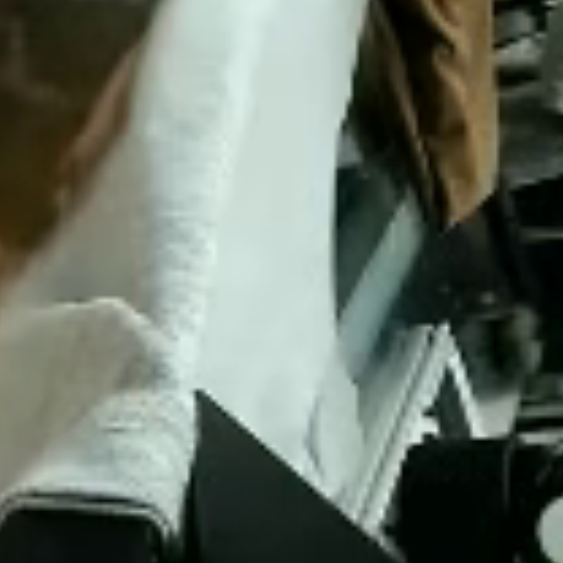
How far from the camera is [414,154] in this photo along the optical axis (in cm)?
100.8

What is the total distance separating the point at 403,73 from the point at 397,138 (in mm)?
50

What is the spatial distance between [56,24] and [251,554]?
1.629ft

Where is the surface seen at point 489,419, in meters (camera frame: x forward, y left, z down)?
(1.096, -0.171, 0.114)

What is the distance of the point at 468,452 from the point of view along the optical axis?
842 millimetres

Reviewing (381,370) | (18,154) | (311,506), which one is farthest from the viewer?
(381,370)

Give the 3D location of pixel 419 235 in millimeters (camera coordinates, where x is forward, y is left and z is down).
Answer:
(1008, -105, -35)

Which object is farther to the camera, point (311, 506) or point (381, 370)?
point (381, 370)

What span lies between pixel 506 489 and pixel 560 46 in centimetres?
71.3

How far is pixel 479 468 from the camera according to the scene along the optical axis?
0.822 metres

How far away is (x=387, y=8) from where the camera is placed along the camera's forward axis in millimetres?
984

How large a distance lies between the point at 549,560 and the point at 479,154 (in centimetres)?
35.2

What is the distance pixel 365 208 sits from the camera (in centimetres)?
92.6

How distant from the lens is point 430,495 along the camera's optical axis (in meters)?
0.826

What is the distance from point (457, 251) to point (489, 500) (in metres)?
0.324

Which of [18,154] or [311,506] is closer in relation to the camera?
[311,506]

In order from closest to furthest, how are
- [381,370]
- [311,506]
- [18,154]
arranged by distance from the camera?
[311,506] → [18,154] → [381,370]

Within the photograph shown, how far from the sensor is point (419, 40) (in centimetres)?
98.7

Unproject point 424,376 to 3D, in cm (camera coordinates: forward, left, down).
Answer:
(93.3, -10.1, 6.7)

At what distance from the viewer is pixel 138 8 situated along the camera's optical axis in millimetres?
642

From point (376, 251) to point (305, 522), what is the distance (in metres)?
0.799

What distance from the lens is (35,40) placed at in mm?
570
